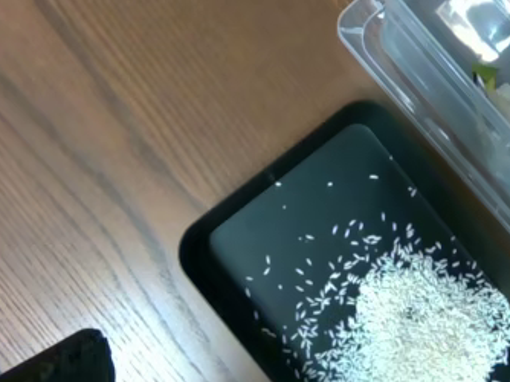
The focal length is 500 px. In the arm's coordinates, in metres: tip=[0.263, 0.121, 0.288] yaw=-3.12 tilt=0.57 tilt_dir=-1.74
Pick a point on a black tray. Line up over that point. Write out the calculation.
Black tray: pixel (358, 174)
Going straight down, the gripper lands at: (281, 261)
Gap right in the image ≈ 0.059 m
Gap up in the image ≈ 0.069 m
Image right, in the arm's axes = (cos(yaw), sin(yaw)) = (cos(-3.12), sin(-3.12)) = (-1.000, -0.022)
Image up, in the arm's axes = (-sin(yaw), cos(yaw)) = (0.022, -1.000)
Move = gap right × image right + gap up × image up = 0.059 × (-1.000, -0.022) + 0.069 × (0.022, -1.000) = (-0.057, -0.070) m
New position = tip + move = (0.263, 0.121) + (-0.057, -0.070) = (0.206, 0.051) m
Length of the move = √((-0.057)² + (-0.070)²) = 0.090 m
Already lined up (within 0.02 m)? 0.090 ≥ 0.02, so no
